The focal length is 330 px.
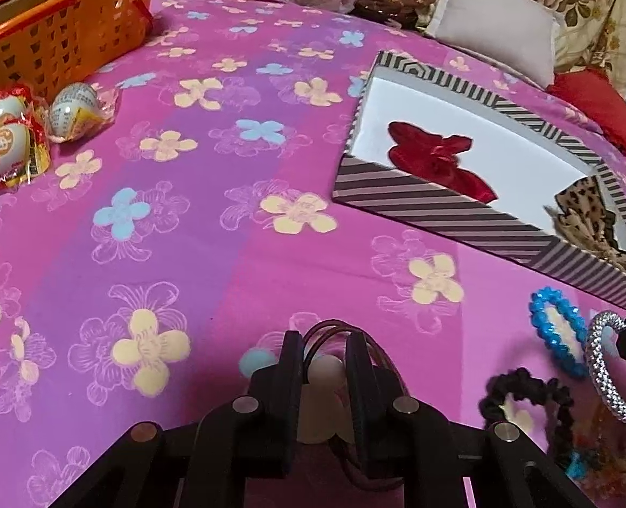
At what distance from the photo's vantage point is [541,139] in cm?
32.4

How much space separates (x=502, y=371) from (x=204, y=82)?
0.317 metres

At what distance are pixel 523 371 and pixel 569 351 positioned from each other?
62mm

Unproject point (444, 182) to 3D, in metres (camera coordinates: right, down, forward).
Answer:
(0.084, -0.046, 0.197)

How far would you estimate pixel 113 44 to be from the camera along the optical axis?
0.300 m

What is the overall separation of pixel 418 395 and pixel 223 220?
141mm

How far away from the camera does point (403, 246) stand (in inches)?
7.72

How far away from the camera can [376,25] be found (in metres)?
0.549

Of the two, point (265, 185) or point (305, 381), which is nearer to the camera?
point (305, 381)

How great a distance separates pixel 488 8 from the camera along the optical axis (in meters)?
0.644

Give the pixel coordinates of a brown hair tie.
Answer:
[327,325]

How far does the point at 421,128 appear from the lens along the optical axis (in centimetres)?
25.7

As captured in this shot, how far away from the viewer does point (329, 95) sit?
0.975 feet

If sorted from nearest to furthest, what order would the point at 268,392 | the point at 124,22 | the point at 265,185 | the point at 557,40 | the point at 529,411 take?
the point at 268,392
the point at 529,411
the point at 265,185
the point at 124,22
the point at 557,40

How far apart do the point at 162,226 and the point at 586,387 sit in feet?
0.950

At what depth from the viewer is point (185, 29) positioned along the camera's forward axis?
386 millimetres

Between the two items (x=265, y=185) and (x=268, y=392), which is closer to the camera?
(x=268, y=392)

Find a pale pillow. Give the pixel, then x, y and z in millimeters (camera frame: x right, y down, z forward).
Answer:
[494, 31], at (483, -611, 651)

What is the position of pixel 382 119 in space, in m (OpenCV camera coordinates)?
(0.062, -0.122, 0.279)

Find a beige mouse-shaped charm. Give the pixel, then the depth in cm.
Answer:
[326,373], 12.0 cm

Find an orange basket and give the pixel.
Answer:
[52,42]
